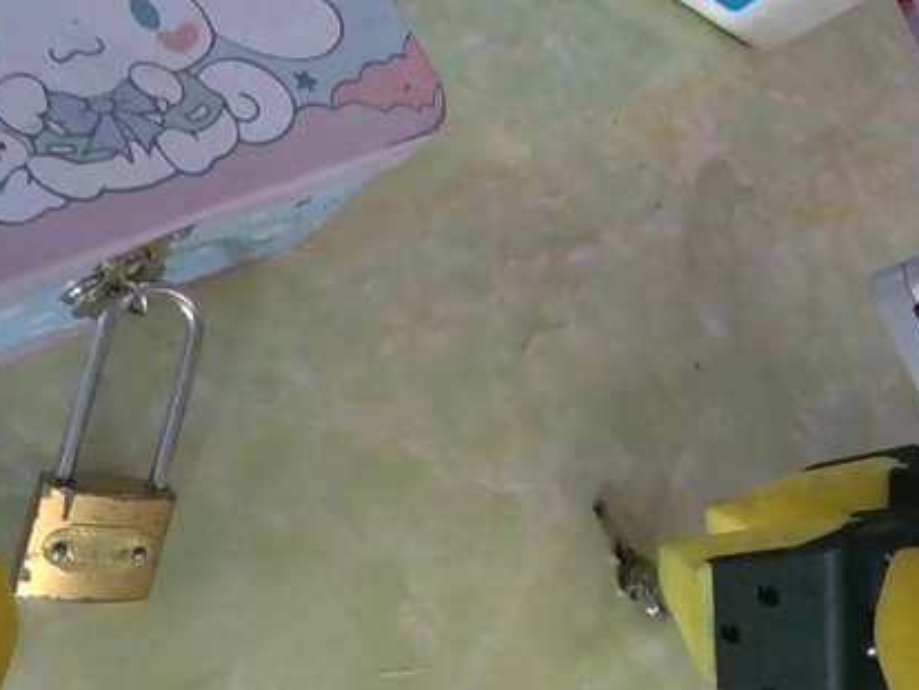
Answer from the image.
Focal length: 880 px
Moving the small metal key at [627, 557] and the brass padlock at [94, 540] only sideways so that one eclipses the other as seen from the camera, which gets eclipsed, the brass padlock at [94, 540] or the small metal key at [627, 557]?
the small metal key
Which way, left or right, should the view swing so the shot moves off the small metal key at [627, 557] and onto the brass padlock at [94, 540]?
left
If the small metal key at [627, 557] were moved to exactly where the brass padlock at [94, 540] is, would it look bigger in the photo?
yes
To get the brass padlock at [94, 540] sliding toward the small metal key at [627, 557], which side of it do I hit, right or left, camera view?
left
